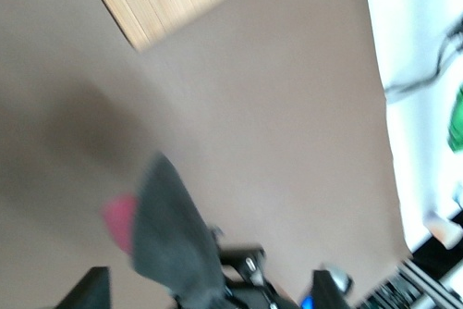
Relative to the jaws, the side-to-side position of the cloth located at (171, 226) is 3.4 cm left.
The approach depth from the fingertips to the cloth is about 9.1 cm.
